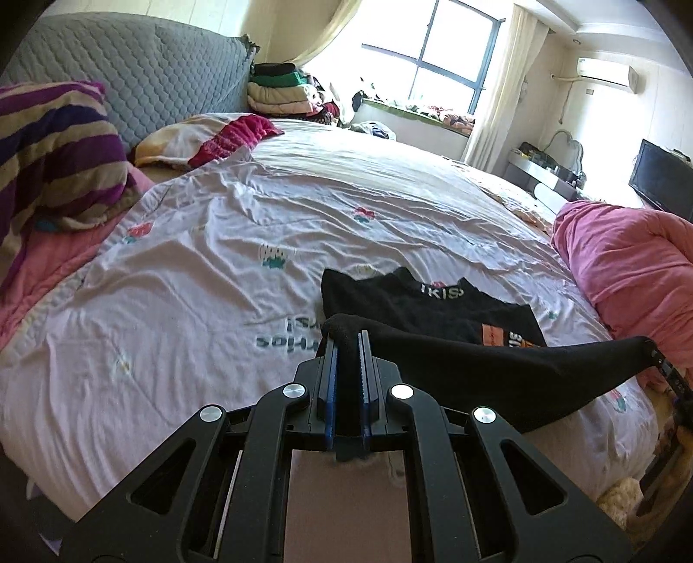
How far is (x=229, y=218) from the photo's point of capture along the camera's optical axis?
46.8 cm

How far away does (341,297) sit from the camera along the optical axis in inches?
13.34

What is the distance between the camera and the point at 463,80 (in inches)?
100.39

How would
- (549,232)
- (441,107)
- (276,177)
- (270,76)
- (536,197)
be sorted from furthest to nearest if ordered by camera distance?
(441,107) > (536,197) > (270,76) > (549,232) > (276,177)

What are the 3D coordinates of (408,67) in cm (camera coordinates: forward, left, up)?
(252.9, -78.7, 262.6)

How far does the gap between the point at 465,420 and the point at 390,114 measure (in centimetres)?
298.4

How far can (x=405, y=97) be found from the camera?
2.58m

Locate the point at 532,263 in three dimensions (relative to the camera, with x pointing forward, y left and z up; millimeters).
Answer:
(617, -523, 36)

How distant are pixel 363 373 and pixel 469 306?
0.39 meters

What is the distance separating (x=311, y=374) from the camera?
8.8 cm

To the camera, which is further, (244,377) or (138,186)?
(138,186)

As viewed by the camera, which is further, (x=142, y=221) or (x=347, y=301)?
(x=142, y=221)

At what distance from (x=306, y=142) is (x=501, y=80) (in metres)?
2.53

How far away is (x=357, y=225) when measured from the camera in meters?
0.55

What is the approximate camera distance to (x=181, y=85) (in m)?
0.74

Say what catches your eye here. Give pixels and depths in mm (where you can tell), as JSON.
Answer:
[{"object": "window", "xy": [438, 56]}, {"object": "bed", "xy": [217, 303], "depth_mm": 318}, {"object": "single black garment", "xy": [498, 373]}, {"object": "grey quilted headboard", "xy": [143, 74]}]

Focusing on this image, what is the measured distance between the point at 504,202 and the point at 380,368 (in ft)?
4.25

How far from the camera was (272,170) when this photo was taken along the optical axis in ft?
2.25
